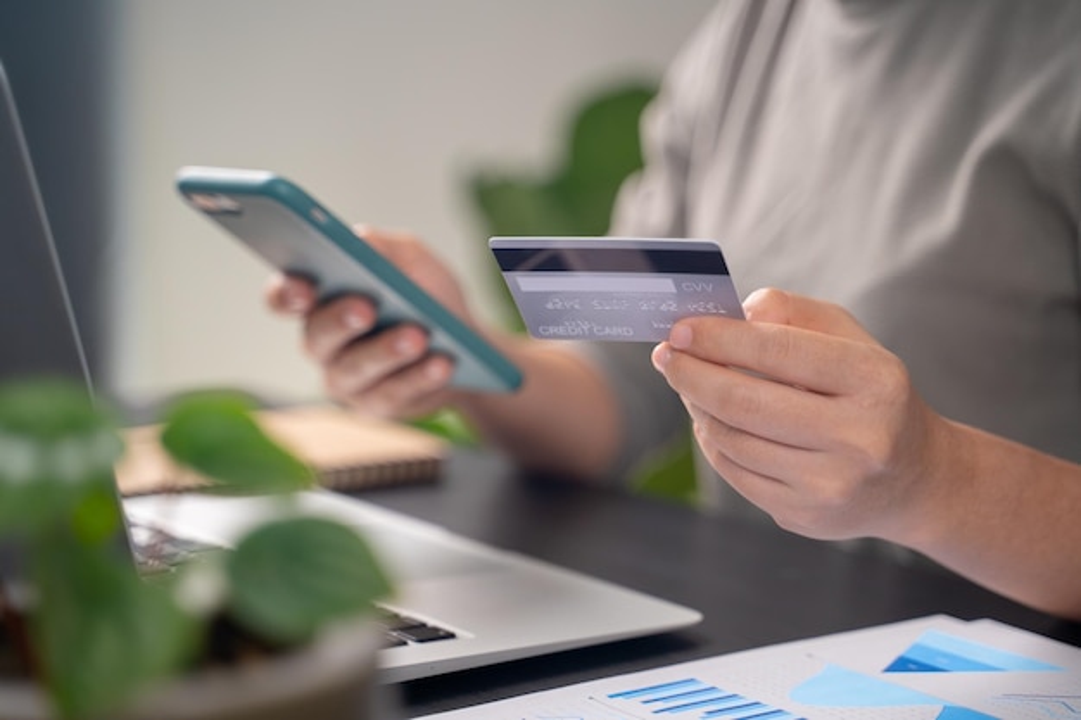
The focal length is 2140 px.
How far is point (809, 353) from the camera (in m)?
0.72
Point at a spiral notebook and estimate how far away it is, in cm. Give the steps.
Position in the image: (313, 441)
Edge pixels: (120, 465), (448, 444)
Apparent size = √((448 − 120)² + (465 − 444)²) = 329 px
True size ≈ 16.4 cm
Depth = focal length × true size / apparent size = 2140 × 16.4 / 329 = 106.7 cm
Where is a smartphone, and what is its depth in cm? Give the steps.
Position in the image: (335, 263)
Edge pixels: (180, 170), (518, 384)
Apparent size = √((518 − 180)² + (384 − 170)²) = 400 px
True size ≈ 16.6 cm
Depth = focal length × true size / apparent size = 2140 × 16.6 / 400 = 88.8 cm
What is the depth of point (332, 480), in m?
1.03
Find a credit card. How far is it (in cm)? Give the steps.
Position in the image: (613, 285)
Edge pixels: (506, 282), (734, 289)
Apparent size = √((734 − 506)² + (289 − 282)²) = 228 px
True size ≈ 7.7 cm
Depth = focal length × true size / apparent size = 2140 × 7.7 / 228 = 72.3 cm
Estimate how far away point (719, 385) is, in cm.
73.0
